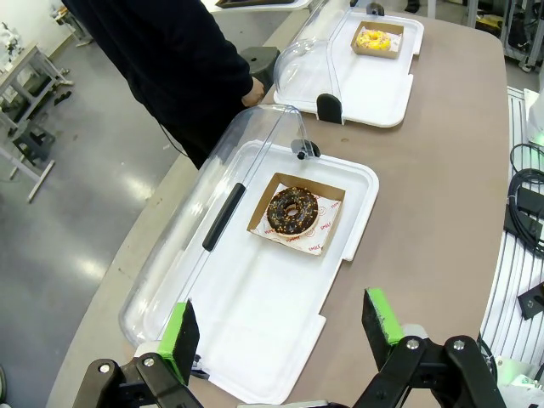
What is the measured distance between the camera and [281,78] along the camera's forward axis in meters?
0.62

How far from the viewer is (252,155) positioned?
0.42m

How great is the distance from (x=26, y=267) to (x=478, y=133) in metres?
3.01

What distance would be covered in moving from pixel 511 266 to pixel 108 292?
1.95m

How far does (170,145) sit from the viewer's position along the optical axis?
82.86 inches

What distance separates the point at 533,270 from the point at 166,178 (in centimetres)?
196.0

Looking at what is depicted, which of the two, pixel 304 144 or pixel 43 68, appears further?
pixel 43 68

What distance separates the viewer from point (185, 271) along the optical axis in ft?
1.25

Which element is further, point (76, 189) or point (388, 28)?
point (76, 189)

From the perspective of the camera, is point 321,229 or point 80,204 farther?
point 80,204

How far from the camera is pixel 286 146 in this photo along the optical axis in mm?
603

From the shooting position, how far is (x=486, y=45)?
64.6cm

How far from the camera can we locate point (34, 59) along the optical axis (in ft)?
10.15

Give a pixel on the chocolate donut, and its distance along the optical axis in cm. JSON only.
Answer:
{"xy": [292, 211], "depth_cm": 53.9}

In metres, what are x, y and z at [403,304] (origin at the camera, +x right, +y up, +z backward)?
(0.212, -0.156, -0.449)

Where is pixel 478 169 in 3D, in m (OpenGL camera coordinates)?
(0.407, 0.076, -0.510)

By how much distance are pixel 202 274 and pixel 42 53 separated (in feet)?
15.17

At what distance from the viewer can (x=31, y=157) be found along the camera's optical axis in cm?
261.4
